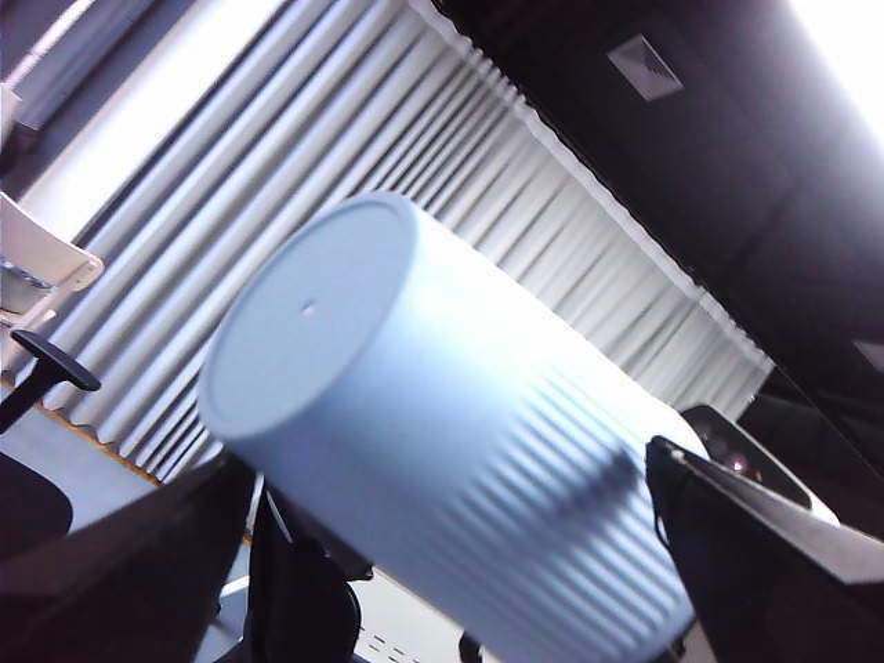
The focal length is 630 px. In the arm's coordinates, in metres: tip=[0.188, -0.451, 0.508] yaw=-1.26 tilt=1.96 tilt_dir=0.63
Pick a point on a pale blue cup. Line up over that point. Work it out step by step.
Pale blue cup: pixel (415, 415)
Spot straight below the gripper: (451, 458)
Gap right in the image: about -0.011 m
Gap up in the image: about -0.015 m (measured parallel to the ground, though from here the point appears above the landing spot)
Image right, in the arm's axes = (cos(yaw), sin(yaw)) = (cos(-1.26), sin(-1.26)) = (0.306, -0.952)
Image up, in the arm's axes = (-sin(yaw), cos(yaw)) = (0.952, 0.306)
Move = gap right * image right + gap up * image up = -0.011 * (0.306, -0.952) + (-0.015) * (0.952, 0.306) = (-0.018, 0.006) m
Target = tip + move = (0.188, -0.451) + (-0.018, 0.006) = (0.170, -0.445) m
Length of the move = sqrt((-0.018)^2 + 0.006^2) = 0.019 m
Lined up before the move (within 0.02 m)? 0.019 < 0.02, so yes
